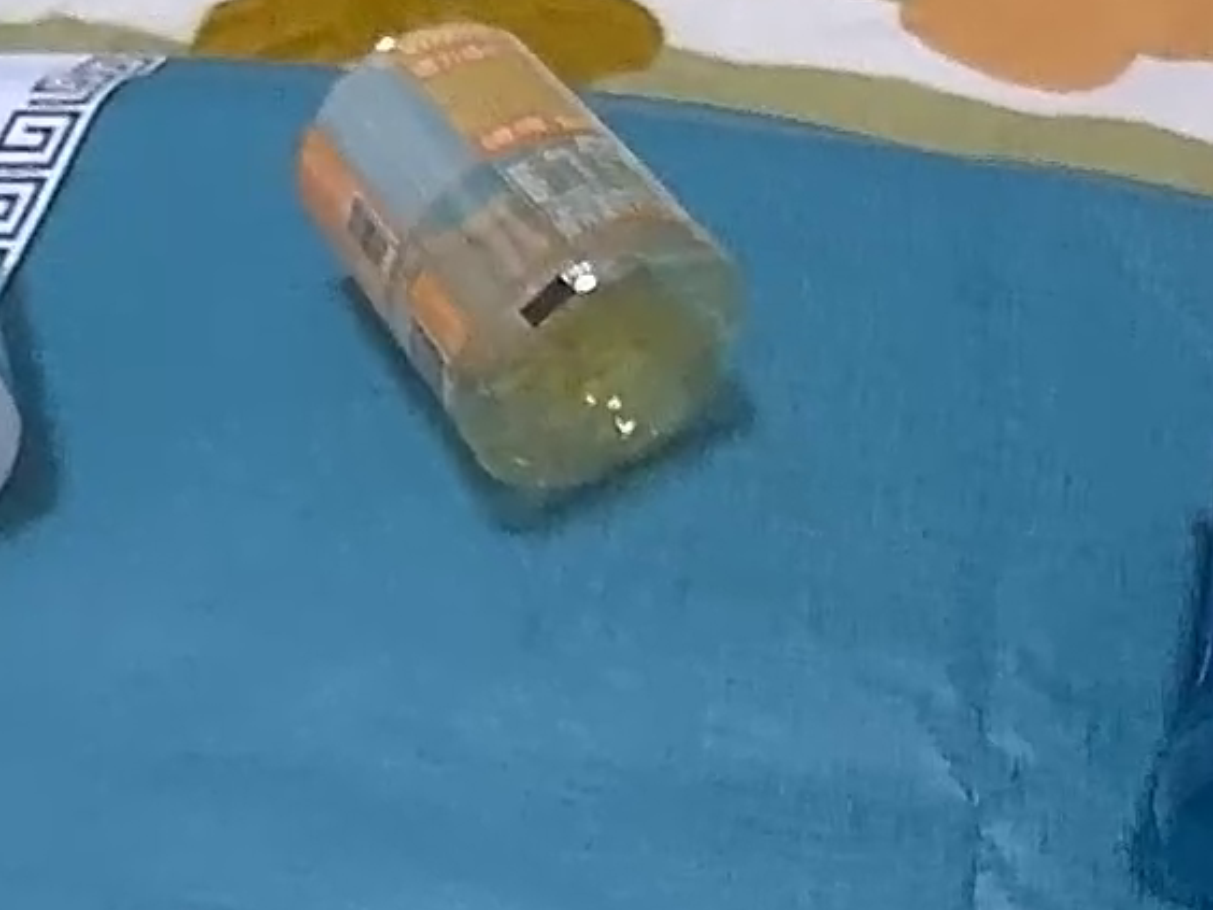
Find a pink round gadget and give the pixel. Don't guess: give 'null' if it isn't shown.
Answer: null
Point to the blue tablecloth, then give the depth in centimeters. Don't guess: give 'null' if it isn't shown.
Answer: (405, 896), 22.4cm
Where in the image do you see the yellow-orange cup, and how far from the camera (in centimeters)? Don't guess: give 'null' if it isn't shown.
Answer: (530, 276), 21.7cm
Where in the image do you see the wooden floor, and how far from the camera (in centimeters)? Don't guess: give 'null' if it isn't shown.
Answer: null
